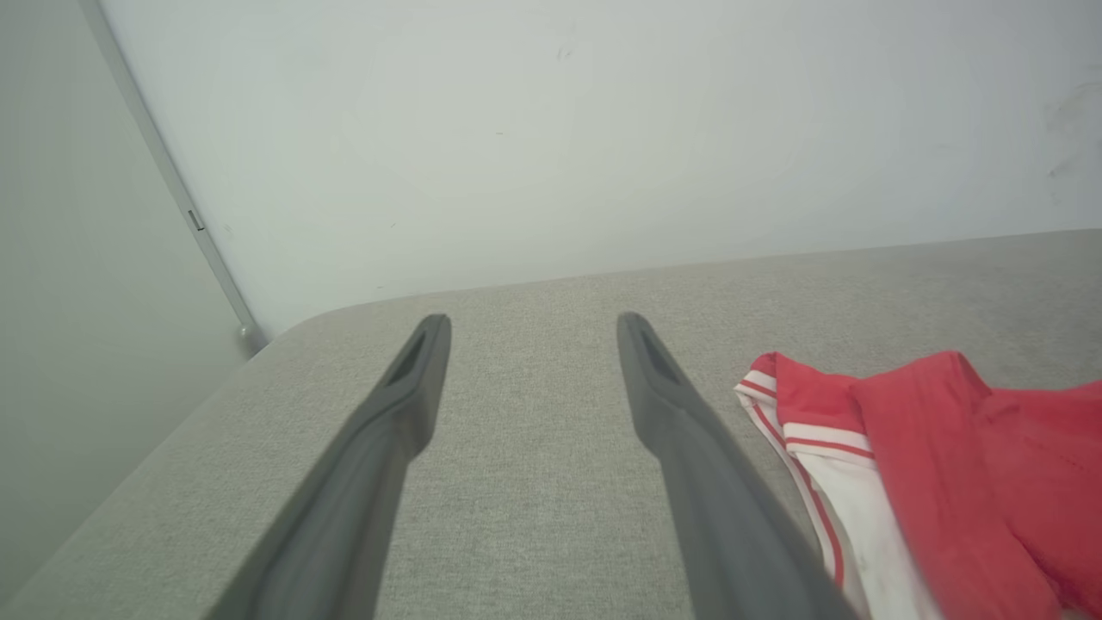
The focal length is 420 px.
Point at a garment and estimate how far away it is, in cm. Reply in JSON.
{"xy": [985, 453], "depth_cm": 17.7}
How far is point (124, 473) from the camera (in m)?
0.57
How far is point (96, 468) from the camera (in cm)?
53.4
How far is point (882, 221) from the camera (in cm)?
66.7
